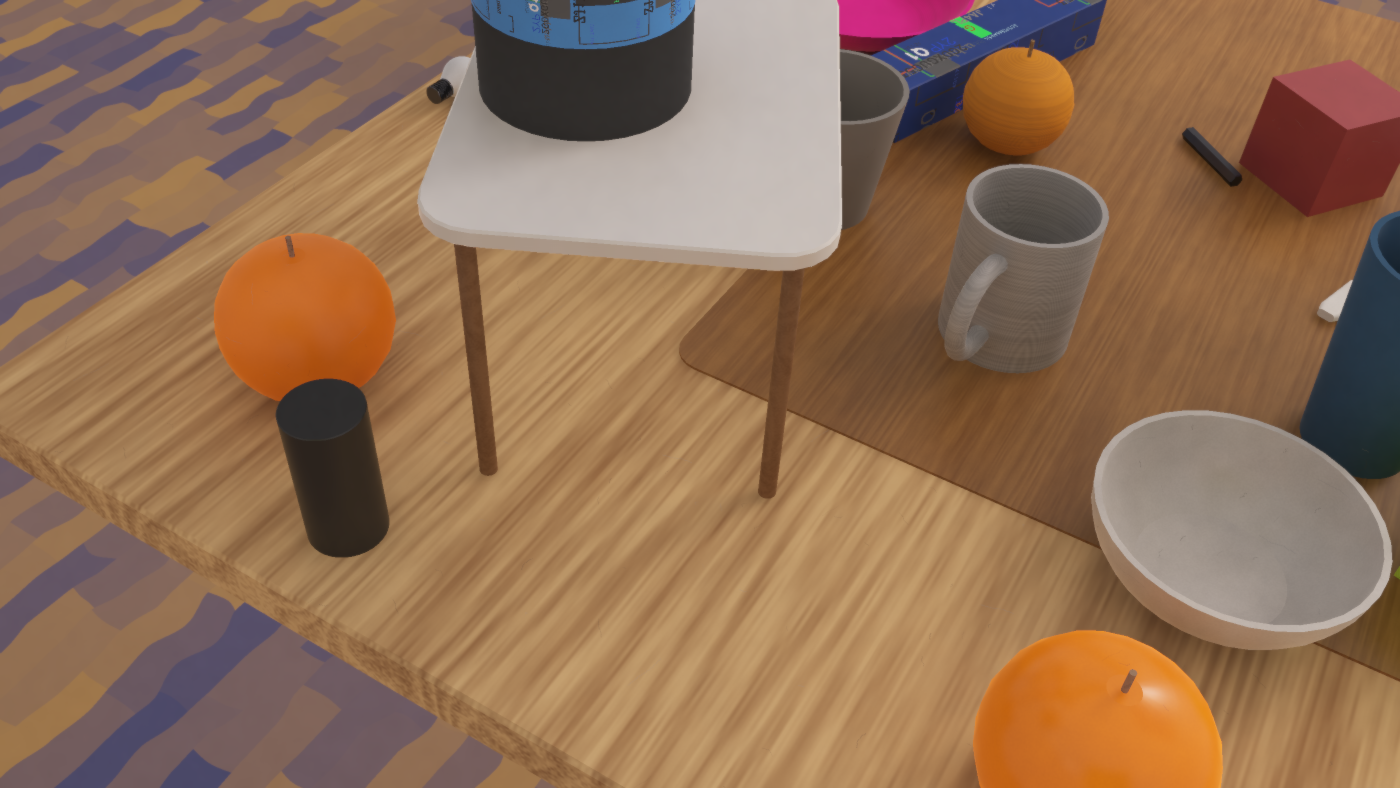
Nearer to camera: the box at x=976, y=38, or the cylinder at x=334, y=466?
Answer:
the cylinder
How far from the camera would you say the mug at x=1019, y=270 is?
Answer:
59.4 centimetres
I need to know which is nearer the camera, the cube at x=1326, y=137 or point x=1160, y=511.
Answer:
point x=1160, y=511
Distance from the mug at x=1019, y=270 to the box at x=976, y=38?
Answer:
27.0 centimetres
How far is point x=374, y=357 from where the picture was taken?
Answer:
58.0 centimetres
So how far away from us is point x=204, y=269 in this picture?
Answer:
67.0 centimetres
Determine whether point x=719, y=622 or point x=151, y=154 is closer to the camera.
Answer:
point x=719, y=622
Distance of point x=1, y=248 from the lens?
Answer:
194.7 centimetres
